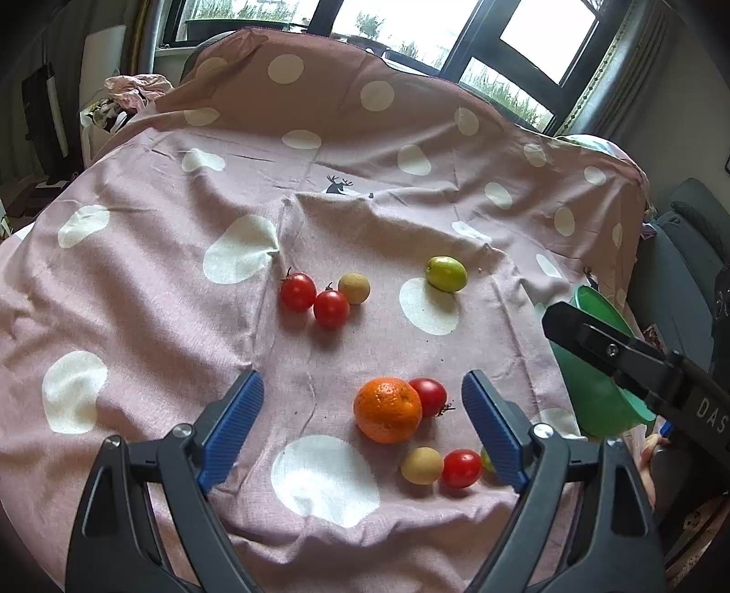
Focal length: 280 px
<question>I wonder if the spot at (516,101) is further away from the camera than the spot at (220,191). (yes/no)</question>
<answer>Yes.</answer>
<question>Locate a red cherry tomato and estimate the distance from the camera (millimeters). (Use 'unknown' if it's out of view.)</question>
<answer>(431,396), 179 mm</answer>
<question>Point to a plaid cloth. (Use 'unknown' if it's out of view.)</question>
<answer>unknown</answer>
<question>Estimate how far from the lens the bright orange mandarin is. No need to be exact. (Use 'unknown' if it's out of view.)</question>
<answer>149 mm.</answer>
